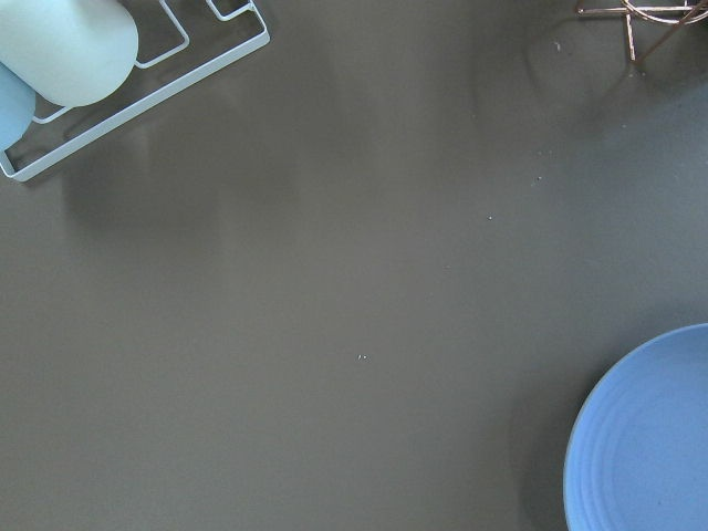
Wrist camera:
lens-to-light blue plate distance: 37.0 centimetres
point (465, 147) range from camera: 39.8 centimetres
